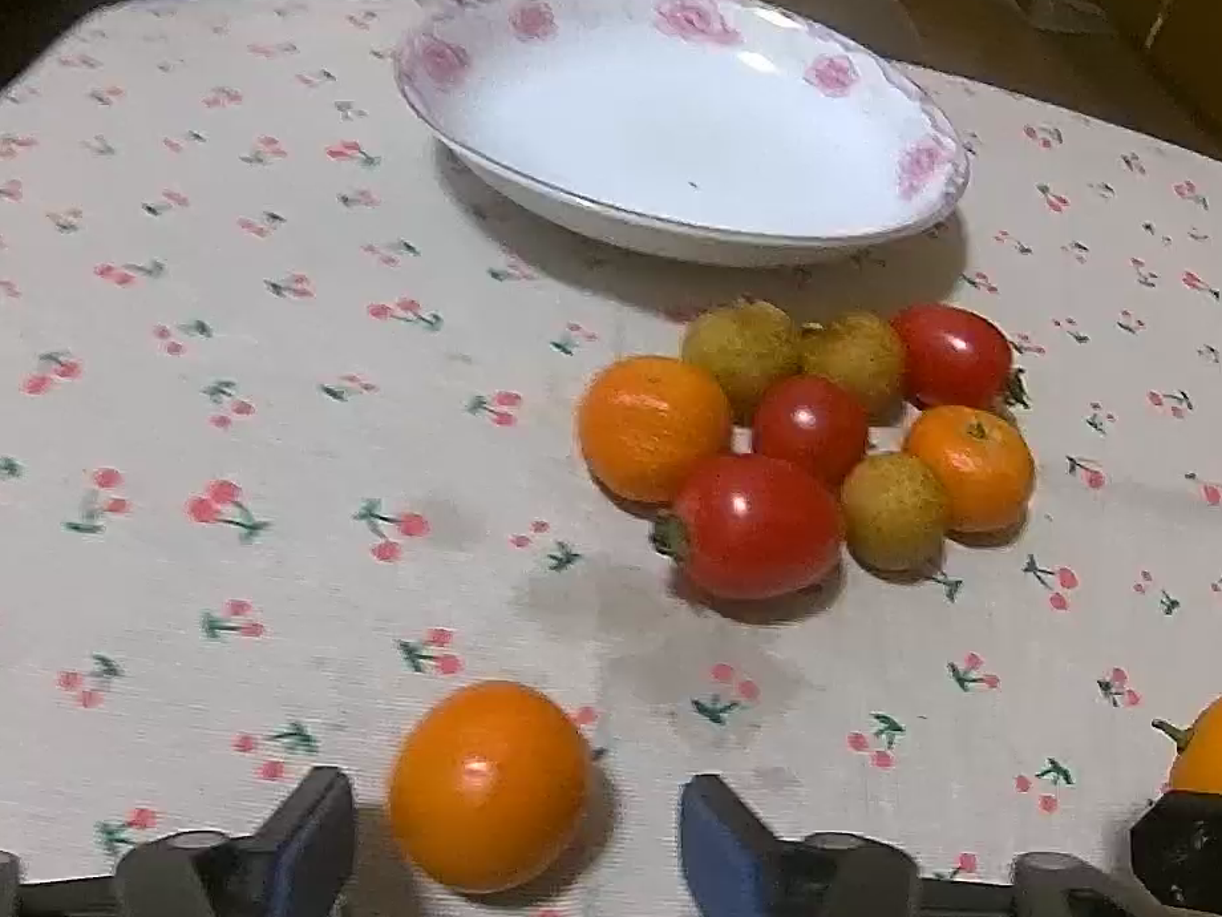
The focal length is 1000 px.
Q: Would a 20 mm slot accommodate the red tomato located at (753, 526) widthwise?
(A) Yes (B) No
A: (B)
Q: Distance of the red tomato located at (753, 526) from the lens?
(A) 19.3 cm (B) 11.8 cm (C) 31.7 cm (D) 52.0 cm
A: (A)
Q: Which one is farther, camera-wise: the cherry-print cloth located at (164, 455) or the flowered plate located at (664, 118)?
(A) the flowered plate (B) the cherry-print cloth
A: (A)
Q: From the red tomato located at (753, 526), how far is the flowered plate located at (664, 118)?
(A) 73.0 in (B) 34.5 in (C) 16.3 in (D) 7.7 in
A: (D)
